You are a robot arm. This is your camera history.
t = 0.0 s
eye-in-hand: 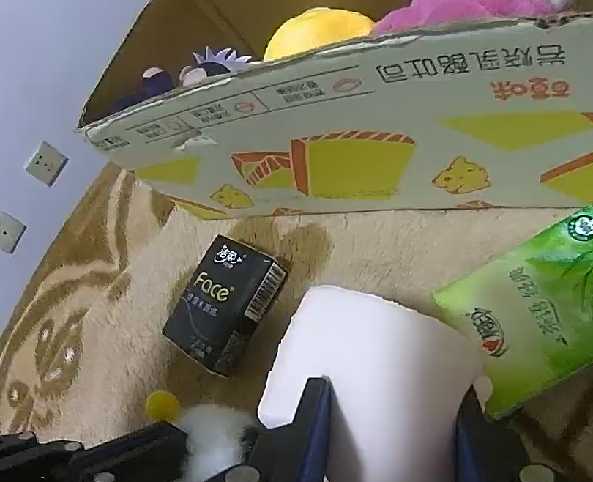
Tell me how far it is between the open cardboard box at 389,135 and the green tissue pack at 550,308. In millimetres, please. The distance is about 87 mm.
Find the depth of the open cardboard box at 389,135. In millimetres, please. That's 164 mm.
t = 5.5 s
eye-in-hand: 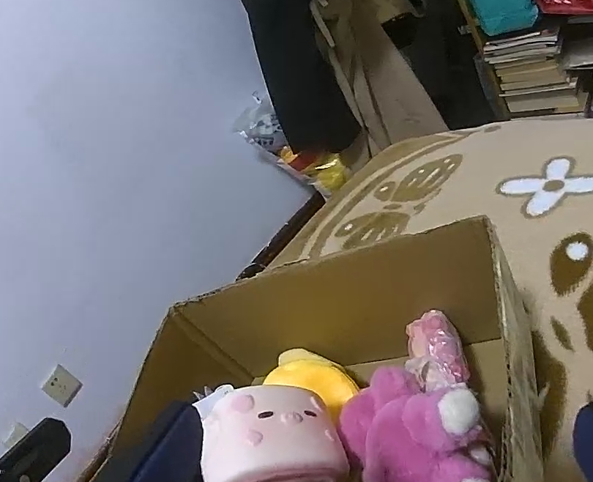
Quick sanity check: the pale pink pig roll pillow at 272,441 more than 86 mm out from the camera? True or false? True.
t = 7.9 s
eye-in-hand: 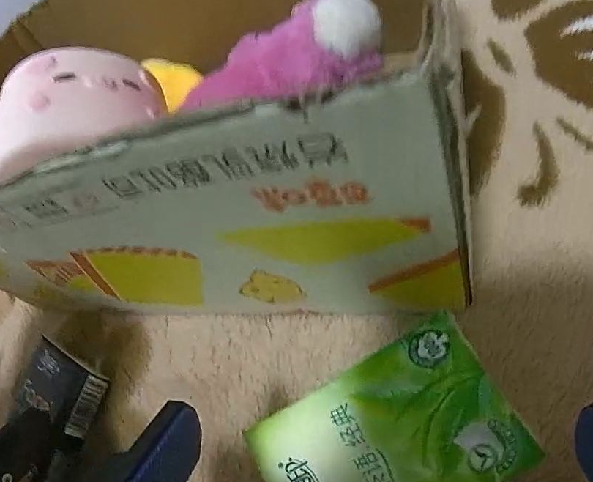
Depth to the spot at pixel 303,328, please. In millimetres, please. 173 mm or so.
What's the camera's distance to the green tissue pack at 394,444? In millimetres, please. I'd say 111 mm.
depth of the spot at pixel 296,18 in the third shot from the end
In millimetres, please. Roughly 256 mm.
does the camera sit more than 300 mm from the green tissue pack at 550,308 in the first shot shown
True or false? False.
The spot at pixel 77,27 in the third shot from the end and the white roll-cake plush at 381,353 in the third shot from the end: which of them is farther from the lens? The spot at pixel 77,27 in the third shot from the end, it's more distant.
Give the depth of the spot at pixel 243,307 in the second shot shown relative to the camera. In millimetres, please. Depth: 320 mm.
